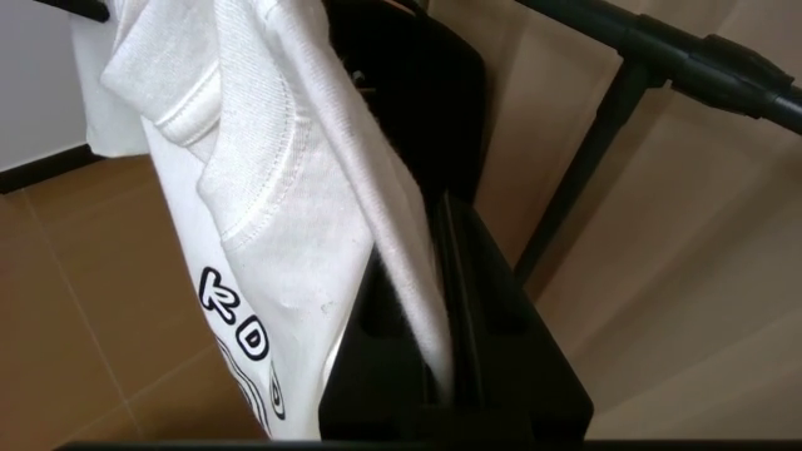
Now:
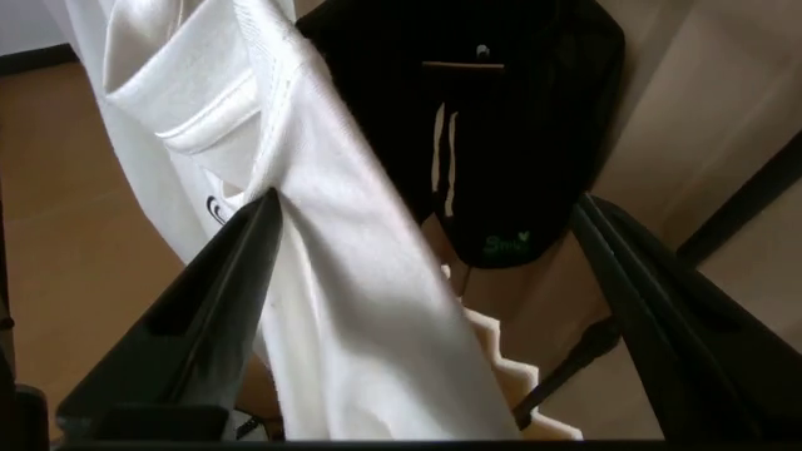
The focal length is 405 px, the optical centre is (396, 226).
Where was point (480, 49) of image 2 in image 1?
[356, 74]
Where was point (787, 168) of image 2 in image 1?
[587, 163]
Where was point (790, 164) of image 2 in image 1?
[588, 160]
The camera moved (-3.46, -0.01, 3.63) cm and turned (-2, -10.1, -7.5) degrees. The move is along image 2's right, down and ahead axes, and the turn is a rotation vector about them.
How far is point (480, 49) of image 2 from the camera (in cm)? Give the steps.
Same point in image 1: (356, 74)
Lens distortion: small
With the camera's turn undone = (356, 74) rotated by (2, 10.1, 7.5) degrees = (449, 58)
Disparity in x = 449 - 480 = -31 px
Pixels from centre = 449 - 396 = 53 px
Depth = (focal length * move right - pixels from centre * move ahead) / disparity = (405 * (-3.46) - 53 * 3.63) / (-31) = (-1401.3 - 192.39) / (-31) = -1593.69 / (-31) = 51.4 cm
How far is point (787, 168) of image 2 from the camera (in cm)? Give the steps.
Same point in image 1: (587, 163)
Lens distortion: too large to triangulate
Depth ≈ 24.7 cm
